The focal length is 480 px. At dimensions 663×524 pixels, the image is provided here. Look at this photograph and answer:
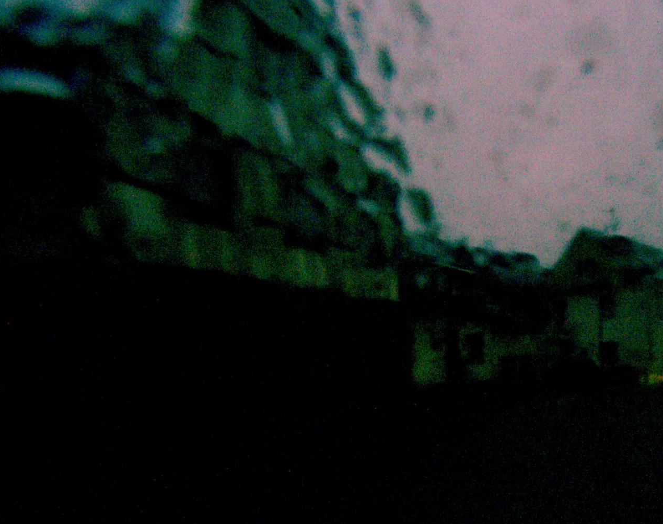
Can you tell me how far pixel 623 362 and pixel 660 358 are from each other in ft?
7.43

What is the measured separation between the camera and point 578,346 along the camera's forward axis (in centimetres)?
3020

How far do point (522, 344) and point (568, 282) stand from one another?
10.3m

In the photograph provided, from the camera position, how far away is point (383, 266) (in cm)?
1096

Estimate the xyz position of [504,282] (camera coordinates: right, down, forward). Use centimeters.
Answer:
(1069, 95, 2886)

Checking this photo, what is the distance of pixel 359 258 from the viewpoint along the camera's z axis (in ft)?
36.4

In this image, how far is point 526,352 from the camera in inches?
962

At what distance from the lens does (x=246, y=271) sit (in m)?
7.69

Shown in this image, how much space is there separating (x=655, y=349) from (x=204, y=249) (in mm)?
28865

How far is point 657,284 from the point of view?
26.7 m

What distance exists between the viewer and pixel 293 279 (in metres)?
8.43

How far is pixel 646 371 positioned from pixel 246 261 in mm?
27876

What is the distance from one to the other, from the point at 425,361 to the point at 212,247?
40.4ft

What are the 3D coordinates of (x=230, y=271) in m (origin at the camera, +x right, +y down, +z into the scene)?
(-1.33, 0.19, 7.48)

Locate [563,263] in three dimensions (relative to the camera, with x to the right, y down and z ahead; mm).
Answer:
(16385, -352, 32150)

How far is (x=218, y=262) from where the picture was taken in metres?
7.62

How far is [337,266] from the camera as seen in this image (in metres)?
9.52

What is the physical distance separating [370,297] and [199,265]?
160 inches
